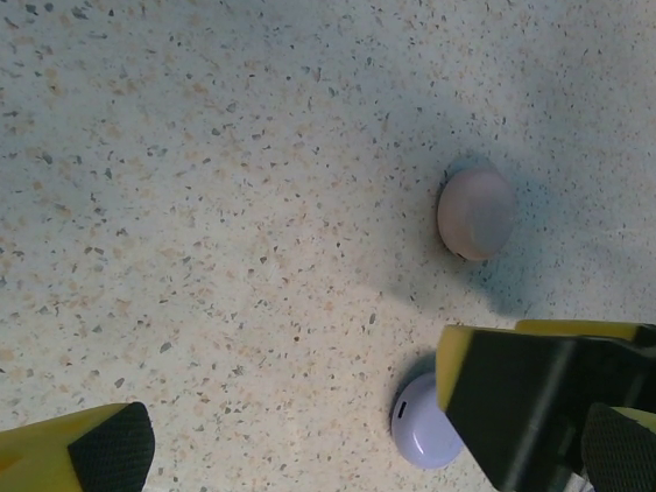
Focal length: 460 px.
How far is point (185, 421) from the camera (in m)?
0.173
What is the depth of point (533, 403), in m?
0.150
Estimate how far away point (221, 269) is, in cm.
17.6
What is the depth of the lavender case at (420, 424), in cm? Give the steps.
Physical size ≈ 4.4 cm
Edges: (406, 387), (438, 467)
Size in the image = √((438 - 406)² + (467 - 387)²) = 86 px
Depth = focal length × physical size / size in the image = 460 × 4.4 / 86 = 23.5 cm
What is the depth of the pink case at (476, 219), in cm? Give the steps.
Physical size ≈ 4.9 cm
Edges: (476, 166), (476, 260)
Size in the image = 260 - 166 = 94 px
Depth = focal length × physical size / size in the image = 460 × 4.9 / 94 = 24.0 cm
